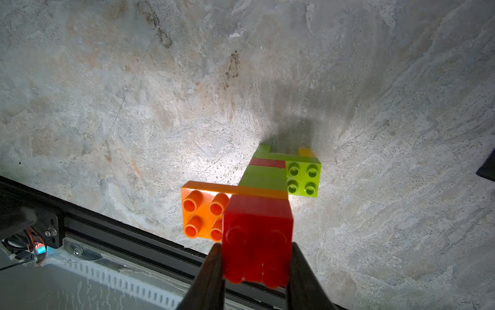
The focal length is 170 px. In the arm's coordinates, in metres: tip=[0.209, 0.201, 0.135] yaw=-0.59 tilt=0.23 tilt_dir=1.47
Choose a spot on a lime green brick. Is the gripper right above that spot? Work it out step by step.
Lime green brick: at (260, 177)
Going straight down, the gripper lands at: (253, 252)
Error right in the image ≈ 0.001 m
Error up in the image ≈ 0.022 m
Image right, in the arm's axes = (cos(yaw), sin(yaw)) = (cos(-0.59), sin(-0.59)) = (0.831, -0.556)
Image up, in the arm's axes = (-sin(yaw), cos(yaw)) = (0.556, 0.831)
Move = error right × image right + error up × image up = 0.001 × (0.831, -0.556) + 0.022 × (0.556, 0.831) = (0.013, 0.018) m
Goal = tip + move = (0.209, 0.201) + (0.013, 0.018) = (0.222, 0.219) m
Length of the move = √(0.013² + 0.018²) = 0.022 m
Lined up (within 0.02 m)? 0.022 ≥ 0.02, so no
